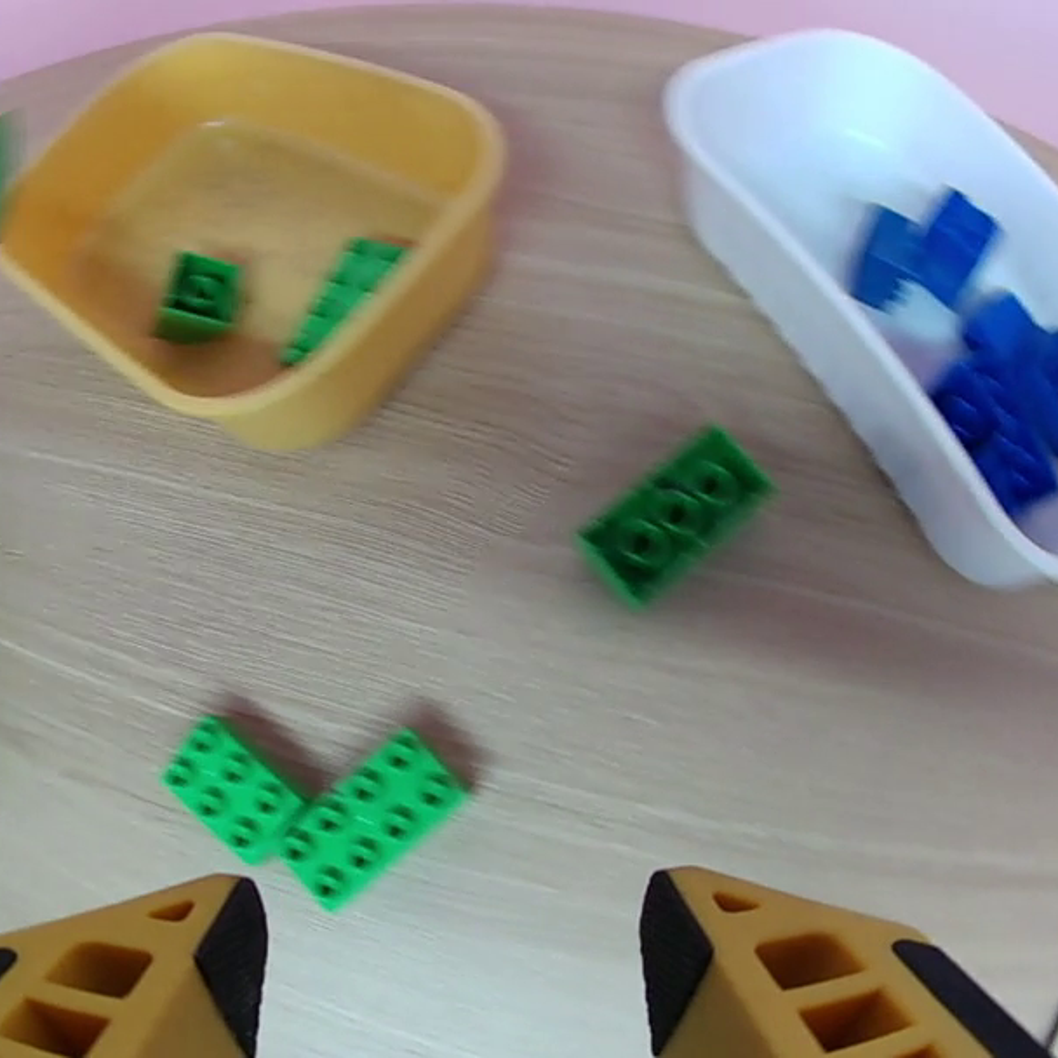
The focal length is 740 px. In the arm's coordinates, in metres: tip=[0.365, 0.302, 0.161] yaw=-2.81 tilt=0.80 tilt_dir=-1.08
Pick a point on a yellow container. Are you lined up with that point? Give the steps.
Yellow container: at (253, 152)
Where the gripper would land if lowered vertically: (526, 834)
Error right in the picture ≈ -0.125 m
Error up in the picture ≈ 0.324 m
Picture right, in the arm's axes = (cos(yaw), sin(yaw)) = (cos(-2.81), sin(-2.81)) = (-0.946, -0.326)
Picture up, in the arm's axes = (-sin(yaw), cos(yaw)) = (0.326, -0.946)
Move = error right × picture right + error up × picture up = -0.125 × (-0.946, -0.326) + 0.324 × (0.326, -0.946) = (0.224, -0.266) m
New position = tip + move = (0.365, 0.302) + (0.224, -0.266) = (0.589, 0.036) m
Length of the move = √(0.224² + (-0.266)²) = 0.348 m
Lined up (within 0.02 m)? 0.348 ≥ 0.02, so no
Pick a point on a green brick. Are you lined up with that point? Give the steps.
Green brick: at (702, 493)
Where the gripper would land if lowered vertically: (526, 834)
Error right in the picture ≈ 0.063 m
Error up in the picture ≈ 0.107 m
Picture right, in the arm's axes = (cos(yaw), sin(yaw)) = (cos(-2.81), sin(-2.81)) = (-0.946, -0.326)
Picture up, in the arm's axes = (-sin(yaw), cos(yaw)) = (0.326, -0.946)
Move = error right × picture right + error up × picture up = 0.063 × (-0.946, -0.326) + 0.107 × (0.326, -0.946) = (-0.025, -0.122) m
New position = tip + move = (0.365, 0.302) + (-0.025, -0.122) = (0.340, 0.180) m
Length of the move = √((-0.025)² + (-0.122)²) = 0.125 m
Lined up (within 0.02 m)? 0.125 ≥ 0.02, so no
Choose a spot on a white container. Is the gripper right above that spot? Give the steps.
White container: at (799, 129)
Where the gripper would land if lowered vertically: (526, 834)
Error right in the picture ≈ 0.152 m
Error up in the picture ≈ 0.293 m
Picture right, in the arm's axes = (cos(yaw), sin(yaw)) = (cos(-2.81), sin(-2.81)) = (-0.946, -0.326)
Picture up, in the arm's axes = (-sin(yaw), cos(yaw)) = (0.326, -0.946)
Move = error right × picture right + error up × picture up = 0.152 × (-0.946, -0.326) + 0.293 × (0.326, -0.946) = (-0.048, -0.327) m
New position = tip + move = (0.365, 0.302) + (-0.048, -0.327) = (0.317, -0.025) m
Length of the move = √((-0.048)² + (-0.327)²) = 0.331 m
Lined up (within 0.02 m)? 0.331 ≥ 0.02, so no
